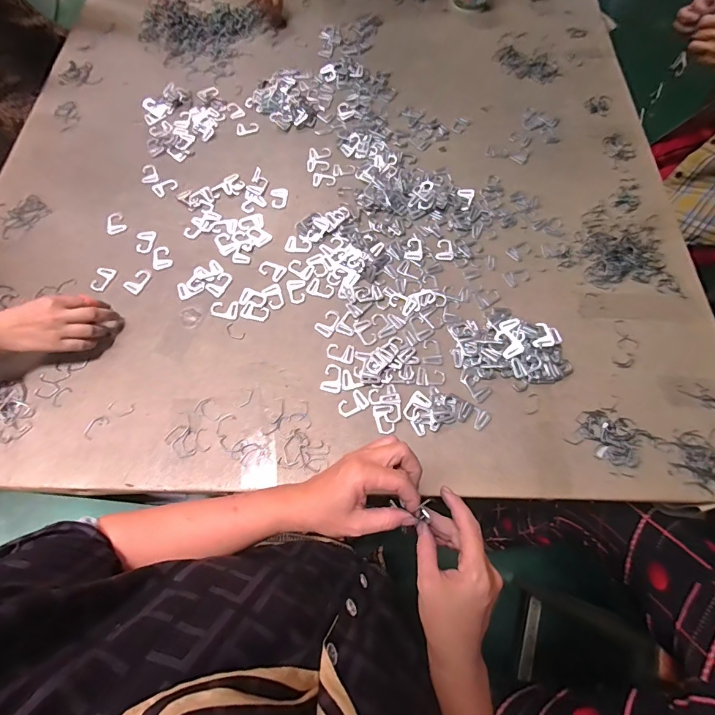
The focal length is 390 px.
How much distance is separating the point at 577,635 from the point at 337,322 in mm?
1064

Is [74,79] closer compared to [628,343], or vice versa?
[628,343]

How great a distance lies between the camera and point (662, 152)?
100.5 cm

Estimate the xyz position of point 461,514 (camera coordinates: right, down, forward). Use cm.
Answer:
(9.0, 13.6, 33.6)

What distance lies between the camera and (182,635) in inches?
9.17

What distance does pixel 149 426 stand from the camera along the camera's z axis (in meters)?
0.550

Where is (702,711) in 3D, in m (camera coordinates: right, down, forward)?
(0.442, 0.453, 0.486)

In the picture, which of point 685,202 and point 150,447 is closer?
point 150,447

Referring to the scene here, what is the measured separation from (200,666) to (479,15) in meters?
1.318

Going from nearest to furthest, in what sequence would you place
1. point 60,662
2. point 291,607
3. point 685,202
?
point 60,662, point 291,607, point 685,202

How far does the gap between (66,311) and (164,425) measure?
0.674ft

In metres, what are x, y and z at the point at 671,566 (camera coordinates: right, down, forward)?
(0.487, 0.325, 0.594)

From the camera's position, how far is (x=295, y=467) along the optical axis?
528mm

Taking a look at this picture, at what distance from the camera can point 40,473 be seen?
53.1 centimetres

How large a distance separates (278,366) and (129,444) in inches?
8.87

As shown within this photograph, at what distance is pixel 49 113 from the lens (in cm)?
82.3

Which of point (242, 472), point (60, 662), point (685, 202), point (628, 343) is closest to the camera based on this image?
point (60, 662)

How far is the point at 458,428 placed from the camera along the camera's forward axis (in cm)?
54.8

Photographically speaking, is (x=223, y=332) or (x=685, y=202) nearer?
(x=223, y=332)

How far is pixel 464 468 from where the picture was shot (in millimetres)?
521

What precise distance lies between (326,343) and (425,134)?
506 mm

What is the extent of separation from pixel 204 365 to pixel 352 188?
0.418 m

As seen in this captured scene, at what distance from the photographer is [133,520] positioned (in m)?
0.364
